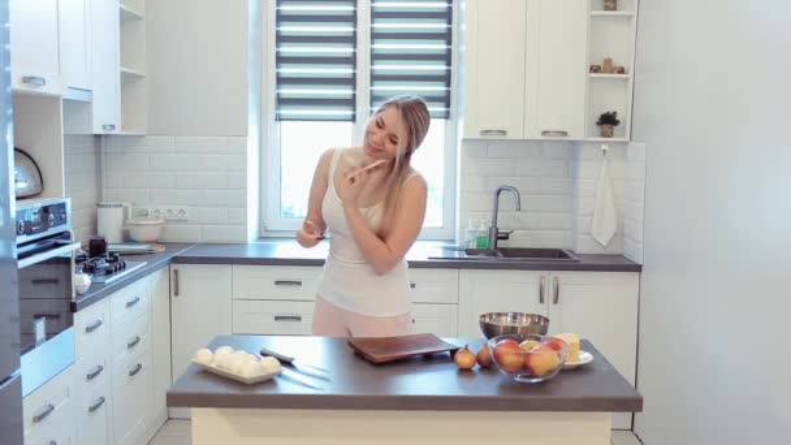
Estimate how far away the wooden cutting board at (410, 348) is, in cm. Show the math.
Edges: (355, 353), (458, 347)
Actual span ≈ 28.5 cm
Span in pixels = √((458 − 355)² + (353 − 347)²) = 103 px
Focal length ≈ 830 px
Depth = focal length × actual span / span in pixels = 830 × 28.5 / 103 = 229.7 cm
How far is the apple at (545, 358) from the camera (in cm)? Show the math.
Edges: (525, 362), (561, 362)
Actual span ≈ 8.5 cm
Span in pixels = 561 − 525 = 36 px
Depth = focal length × actual span / span in pixels = 830 × 8.5 / 36 = 196.0 cm
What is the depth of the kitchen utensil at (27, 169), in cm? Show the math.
Edges: (16, 146), (18, 199)
Actual span ≈ 19.0 cm
Span in pixels = √((18 − 16)² + (199 − 146)²) = 53 px
Depth = focal length × actual span / span in pixels = 830 × 19.0 / 53 = 297.5 cm
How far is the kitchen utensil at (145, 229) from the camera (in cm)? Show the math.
Edges: (125, 227), (163, 227)
Actual span ≈ 20.8 cm
Span in pixels = 163 − 125 = 38 px
Depth = focal length × actual span / span in pixels = 830 × 20.8 / 38 = 454.3 cm
